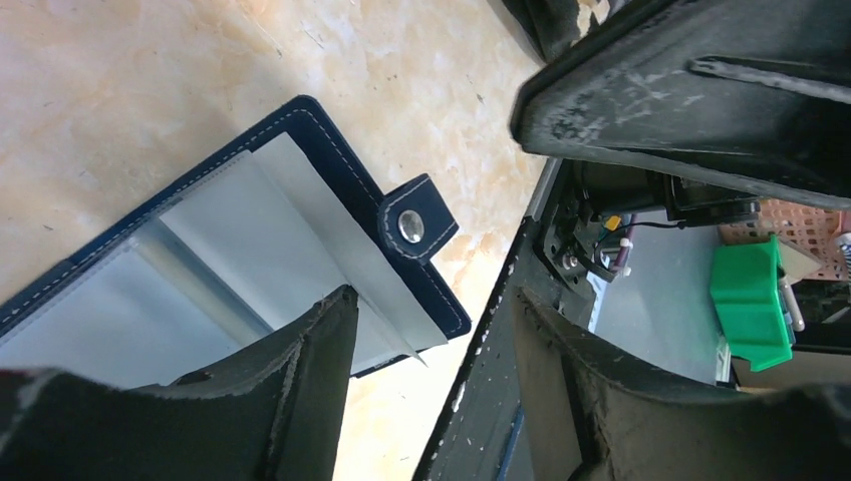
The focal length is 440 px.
End to end, the green bin at (743, 286) spans about 7.9 inches.
